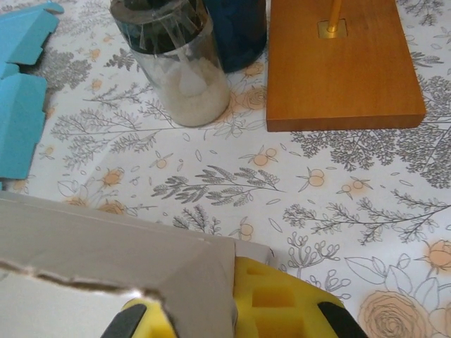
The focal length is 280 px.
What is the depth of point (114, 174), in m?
0.255
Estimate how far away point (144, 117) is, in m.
0.280
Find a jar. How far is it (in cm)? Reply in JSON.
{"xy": [168, 35], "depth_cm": 17.6}
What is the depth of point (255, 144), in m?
0.241
